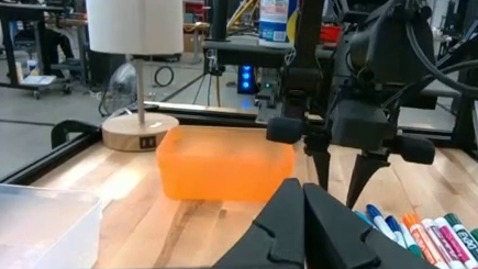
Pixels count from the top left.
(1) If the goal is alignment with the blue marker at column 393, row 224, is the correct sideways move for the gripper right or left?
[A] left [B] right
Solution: [B] right
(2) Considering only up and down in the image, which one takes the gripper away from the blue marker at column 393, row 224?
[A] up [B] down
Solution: [A] up
